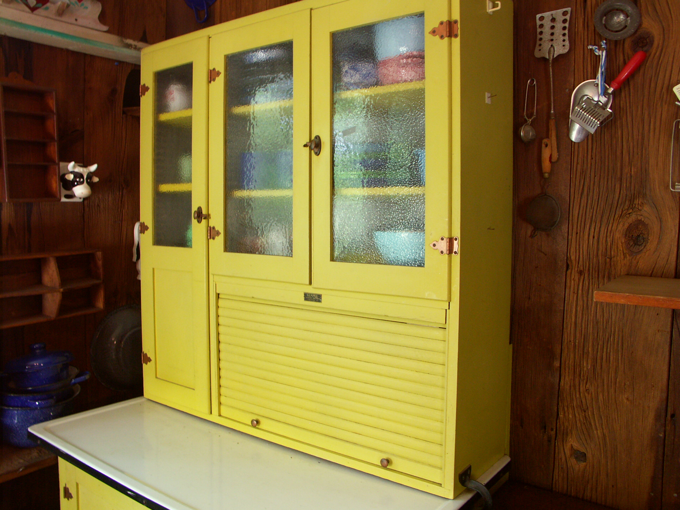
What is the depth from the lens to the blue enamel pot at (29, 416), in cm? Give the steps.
Opposite edges: (0, 439), (79, 385)
Actual size across the view ≈ 27.5 cm
Apparent size = √((79 - 0)² + (439 - 385)²) = 96 px
Focal length ≈ 550 px
Distance from the camera = focal length × actual size / apparent size = 550 × 27.5 / 96 = 157.6 cm
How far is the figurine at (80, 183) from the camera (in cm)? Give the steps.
Opposite edges: (73, 161), (73, 201)
Actual size across the view ≈ 12.6 cm
Apparent size = 201 - 161 = 40 px
Distance from the camera = focal length × actual size / apparent size = 550 × 12.6 / 40 = 173.2 cm
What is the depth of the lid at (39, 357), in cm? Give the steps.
Opposite edges: (4, 370), (72, 353)
Actual size across the view ≈ 19.9 cm
Apparent size = √((72 - 4)² + (370 - 353)²) = 70 px
Distance from the camera = focal length × actual size / apparent size = 550 × 19.9 / 70 = 156.4 cm
